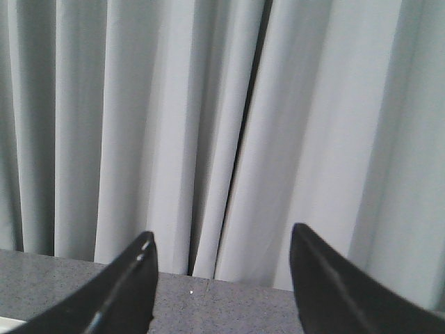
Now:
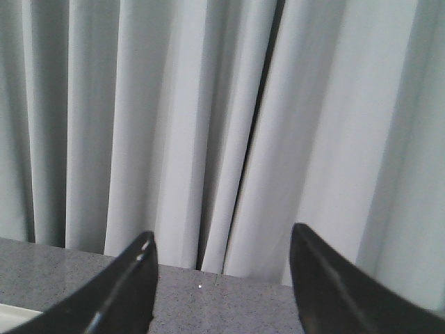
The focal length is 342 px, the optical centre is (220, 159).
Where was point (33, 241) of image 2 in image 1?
[21, 250]
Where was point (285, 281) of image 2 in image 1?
[277, 284]
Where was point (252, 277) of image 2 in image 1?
[243, 282]
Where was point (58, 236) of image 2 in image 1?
[46, 245]
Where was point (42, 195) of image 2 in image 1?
[29, 203]
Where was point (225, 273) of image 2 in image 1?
[217, 279]
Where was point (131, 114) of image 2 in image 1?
[120, 119]
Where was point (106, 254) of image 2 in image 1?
[96, 261]
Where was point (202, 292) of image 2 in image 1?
[194, 298]
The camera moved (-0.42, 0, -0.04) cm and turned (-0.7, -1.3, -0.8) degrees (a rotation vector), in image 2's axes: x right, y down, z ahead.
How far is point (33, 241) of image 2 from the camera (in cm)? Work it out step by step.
Same point in image 1: (21, 250)
Lens distortion: small
With the camera's turn undone = (21, 250) rotated by (0.7, 1.3, 0.8) degrees = (31, 242)
Parallax in x = 31 − 33 = -2 px, too small to triangulate
Depth ≈ 72.7 cm
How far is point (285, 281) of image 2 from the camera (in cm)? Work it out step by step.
Same point in image 1: (277, 284)
Lens distortion: small
With the camera's turn undone = (277, 284) rotated by (0.7, 1.3, 0.8) degrees = (283, 281)
Parallax in x = 283 − 285 = -2 px, too small to triangulate
Depth ≈ 69.9 cm
